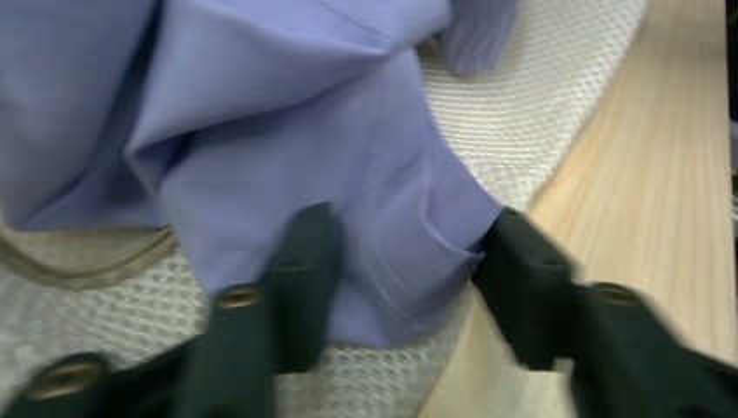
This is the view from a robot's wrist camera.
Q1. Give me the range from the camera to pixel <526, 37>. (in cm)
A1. 16.5 centimeters

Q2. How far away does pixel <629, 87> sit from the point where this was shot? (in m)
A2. 0.183 meters

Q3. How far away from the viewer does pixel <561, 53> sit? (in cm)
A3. 16.1 centimeters

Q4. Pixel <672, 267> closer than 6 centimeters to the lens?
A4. no

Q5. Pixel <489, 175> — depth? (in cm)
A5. 13.7 centimeters

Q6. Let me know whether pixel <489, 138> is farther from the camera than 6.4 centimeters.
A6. yes

